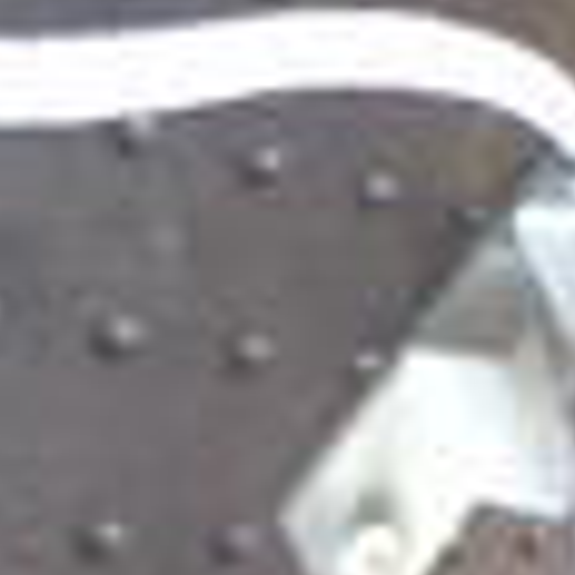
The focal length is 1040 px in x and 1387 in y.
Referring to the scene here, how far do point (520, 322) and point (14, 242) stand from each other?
88mm

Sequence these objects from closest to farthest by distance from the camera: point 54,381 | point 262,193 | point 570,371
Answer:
point 54,381
point 262,193
point 570,371

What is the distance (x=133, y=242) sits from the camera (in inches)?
6.70

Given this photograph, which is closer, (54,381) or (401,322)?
(54,381)

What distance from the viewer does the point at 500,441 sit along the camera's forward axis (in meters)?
0.190

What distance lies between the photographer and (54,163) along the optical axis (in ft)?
0.532

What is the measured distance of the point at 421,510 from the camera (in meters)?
0.200

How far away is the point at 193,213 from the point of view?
6.92 inches

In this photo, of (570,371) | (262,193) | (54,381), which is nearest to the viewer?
(54,381)

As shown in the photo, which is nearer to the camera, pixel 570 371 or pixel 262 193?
pixel 262 193

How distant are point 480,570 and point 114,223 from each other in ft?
0.320

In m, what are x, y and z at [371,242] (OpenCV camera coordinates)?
(0.016, -0.006, 0.196)

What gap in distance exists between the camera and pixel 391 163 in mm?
198

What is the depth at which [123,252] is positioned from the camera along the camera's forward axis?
0.555ft

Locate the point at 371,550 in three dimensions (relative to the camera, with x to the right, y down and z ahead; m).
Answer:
(0.016, 0.037, 0.191)

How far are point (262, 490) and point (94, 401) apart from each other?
0.035m

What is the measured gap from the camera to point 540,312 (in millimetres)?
200

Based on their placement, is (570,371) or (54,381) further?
(570,371)

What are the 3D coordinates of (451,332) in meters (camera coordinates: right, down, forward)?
(0.031, 0.006, 0.194)

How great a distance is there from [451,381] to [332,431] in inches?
0.91

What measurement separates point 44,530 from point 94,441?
0.045 ft

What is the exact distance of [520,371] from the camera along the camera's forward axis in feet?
0.586

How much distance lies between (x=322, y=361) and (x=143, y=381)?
0.036 m
